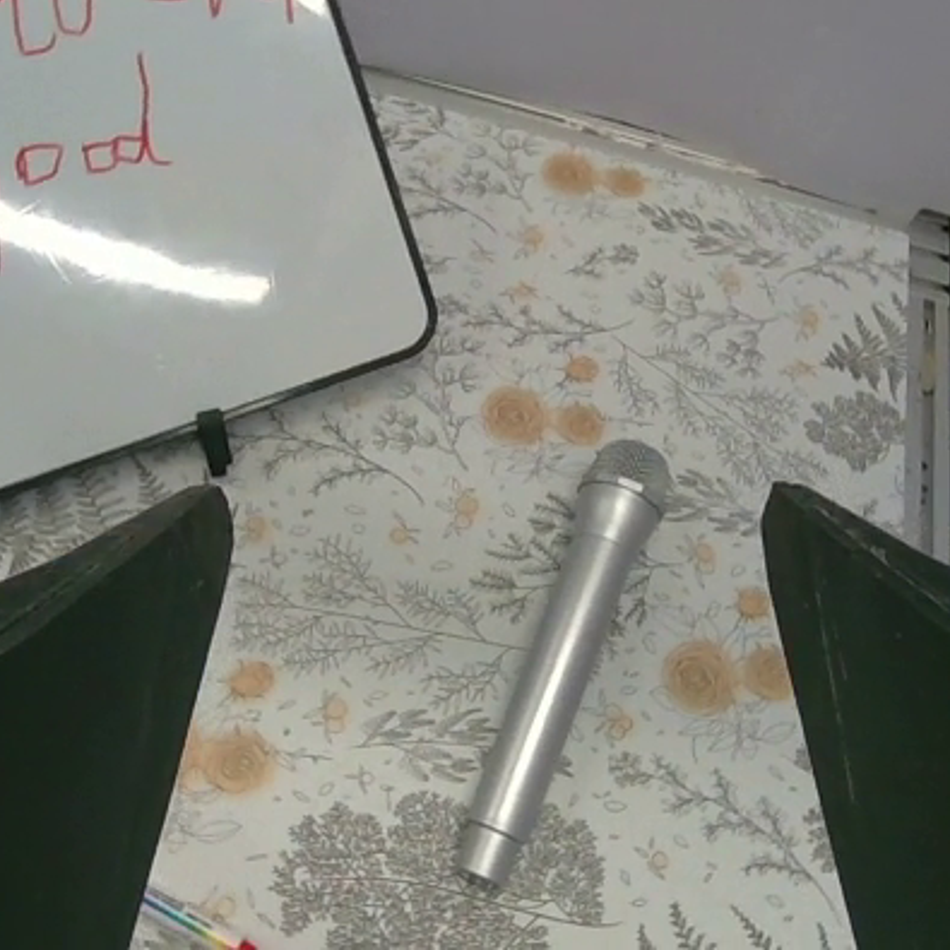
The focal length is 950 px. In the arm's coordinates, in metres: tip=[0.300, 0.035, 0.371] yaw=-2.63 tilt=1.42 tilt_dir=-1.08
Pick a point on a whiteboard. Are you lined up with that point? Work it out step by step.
Whiteboard: pixel (68, 193)
Where the gripper would land if it went straight down: (420, 812)
Offset right in the picture ~ -0.197 m
Offset up in the picture ~ 0.274 m
Picture right, in the arm's axes = (cos(yaw), sin(yaw)) = (cos(-2.63), sin(-2.63)) = (-0.872, -0.490)
Picture up, in the arm's axes = (-sin(yaw), cos(yaw)) = (0.490, -0.872)
Move = offset right * picture right + offset up * picture up = -0.197 * (-0.872, -0.490) + 0.274 * (0.490, -0.872) = (0.306, -0.142) m
Target = tip + move = (0.300, 0.035) + (0.306, -0.142) = (0.606, -0.107) m
Distance to move = sqrt(0.306**2 + (-0.142)**2) = 0.337 m
Lined up (within 0.02 m)? 0.337 >= 0.02, so no
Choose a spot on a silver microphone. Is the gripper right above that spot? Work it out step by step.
Silver microphone: pixel (619, 506)
Where the gripper would land if it went straight down: (420, 812)
Offset right in the picture ~ 0.097 m
Offset up in the picture ~ 0.146 m
Picture right, in the arm's axes = (cos(yaw), sin(yaw)) = (cos(-2.63), sin(-2.63)) = (-0.872, -0.490)
Picture up, in the arm's axes = (-sin(yaw), cos(yaw)) = (0.490, -0.872)
Move = offset right * picture right + offset up * picture up = 0.097 * (-0.872, -0.490) + 0.146 * (0.490, -0.872) = (-0.013, -0.175) m
Target = tip + move = (0.300, 0.035) + (-0.013, -0.175) = (0.287, -0.140) m
Distance to move = sqrt((-0.013)**2 + (-0.175)**2) = 0.175 m
Lined up (within 0.02 m)? 0.175 >= 0.02, so no
